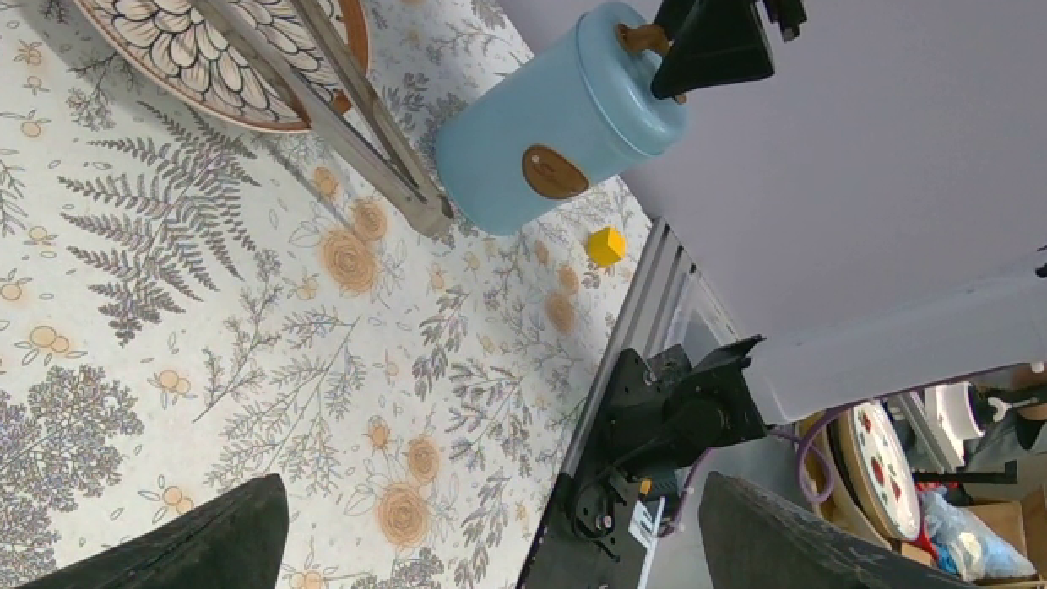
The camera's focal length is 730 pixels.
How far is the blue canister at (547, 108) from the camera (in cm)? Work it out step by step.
True size ~ 9.7 cm
Edge pixels: (523, 64), (589, 186)
Apparent size = sqrt((589 - 523)**2 + (186 - 64)**2) = 139 px
Distance from the camera = focal length * true size / apparent size = 730 * 9.7 / 139 = 50.9 cm
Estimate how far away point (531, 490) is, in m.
0.559
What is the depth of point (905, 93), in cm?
66.8
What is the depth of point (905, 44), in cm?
64.1
